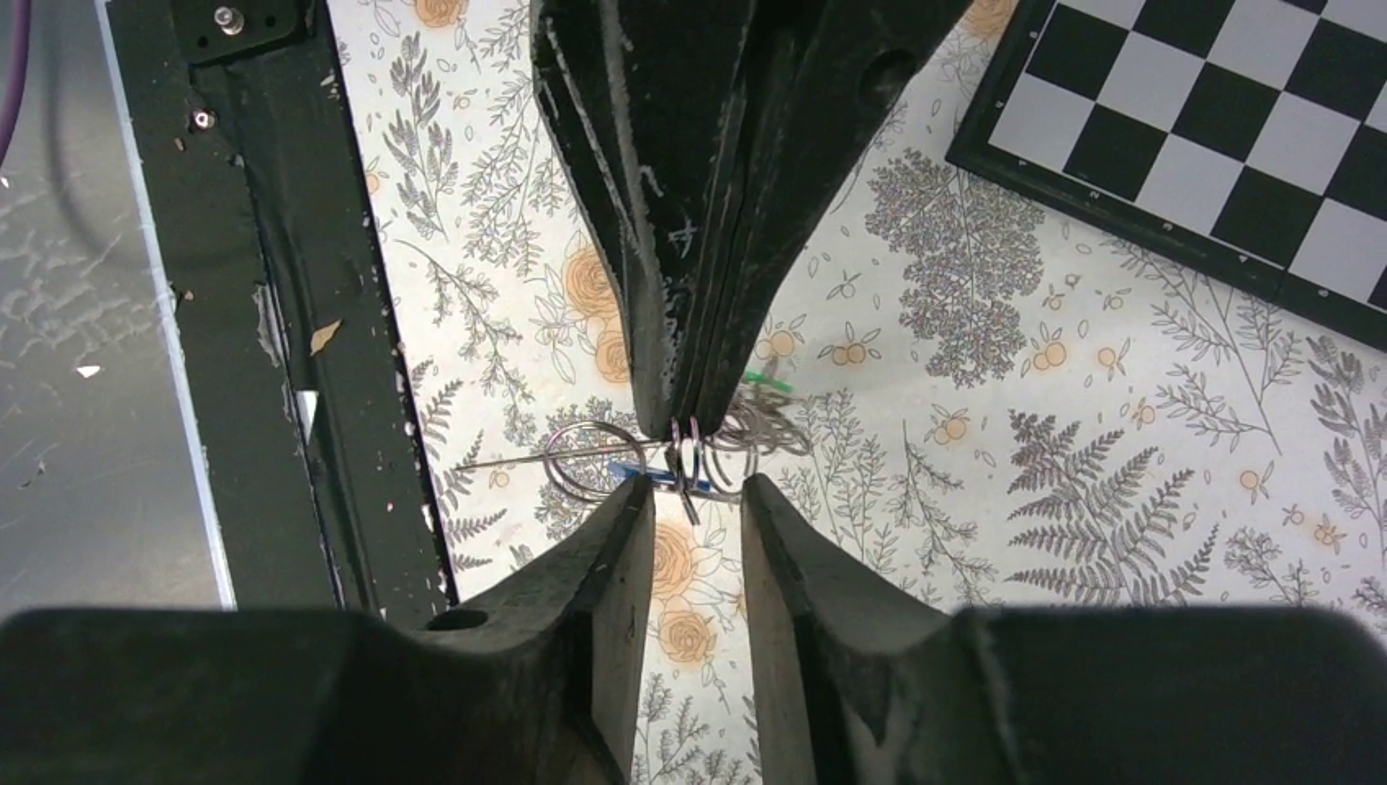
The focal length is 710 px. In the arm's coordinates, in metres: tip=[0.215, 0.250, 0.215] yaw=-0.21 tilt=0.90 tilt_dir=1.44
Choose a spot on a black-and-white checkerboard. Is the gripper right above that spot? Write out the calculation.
Black-and-white checkerboard: at (1176, 115)
Spot straight below the gripper: (744, 444)
Offset right in the picture ≈ 0.199 m
Offset up in the picture ≈ 0.149 m
Picture right, in the arm's axes = (cos(yaw), sin(yaw)) = (cos(-0.21), sin(-0.21)) = (0.978, -0.208)
Picture up, in the arm's axes = (-sin(yaw), cos(yaw)) = (0.208, 0.978)
Move = offset right × picture right + offset up × picture up = 0.199 × (0.978, -0.208) + 0.149 × (0.208, 0.978) = (0.226, 0.104) m
New position = tip + move = (0.215, 0.250) + (0.226, 0.104) = (0.441, 0.354) m
Length of the move = √(0.226² + 0.104²) = 0.249 m
Lined up (within 0.02 m)? 0.249 ≥ 0.02, so no
